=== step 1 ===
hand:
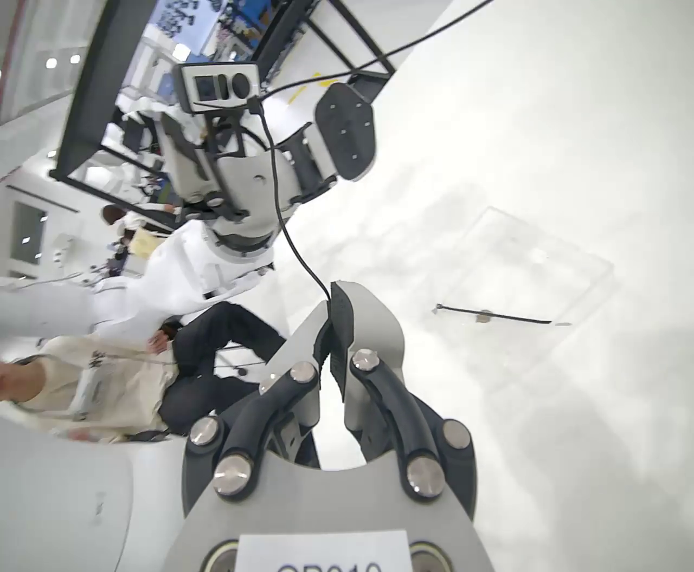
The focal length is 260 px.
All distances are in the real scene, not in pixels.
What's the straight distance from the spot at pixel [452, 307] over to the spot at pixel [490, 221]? 9 cm
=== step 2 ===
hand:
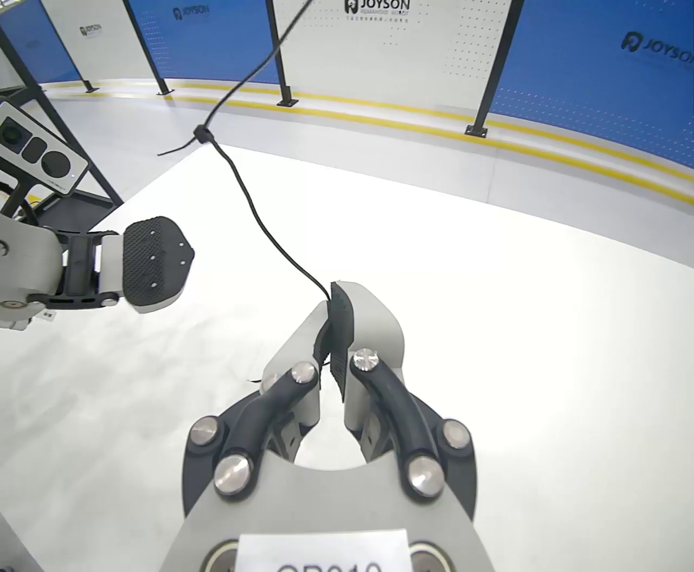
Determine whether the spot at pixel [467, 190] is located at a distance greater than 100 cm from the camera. yes
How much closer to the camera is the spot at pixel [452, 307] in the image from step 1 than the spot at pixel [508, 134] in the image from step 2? 136 cm
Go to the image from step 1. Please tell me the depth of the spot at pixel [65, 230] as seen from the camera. 348 cm
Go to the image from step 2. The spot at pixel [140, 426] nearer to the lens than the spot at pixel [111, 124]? yes
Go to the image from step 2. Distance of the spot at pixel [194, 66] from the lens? 186 cm
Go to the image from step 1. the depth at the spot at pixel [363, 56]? 186 cm
